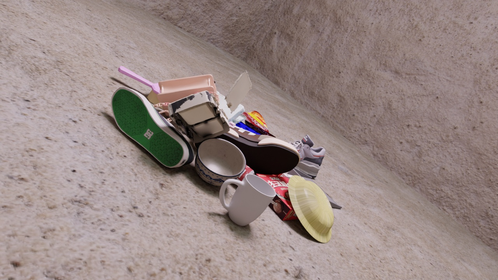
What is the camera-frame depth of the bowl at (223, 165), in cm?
80.9
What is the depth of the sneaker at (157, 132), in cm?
79.0
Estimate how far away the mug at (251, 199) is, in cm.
70.8
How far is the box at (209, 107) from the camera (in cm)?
77.7
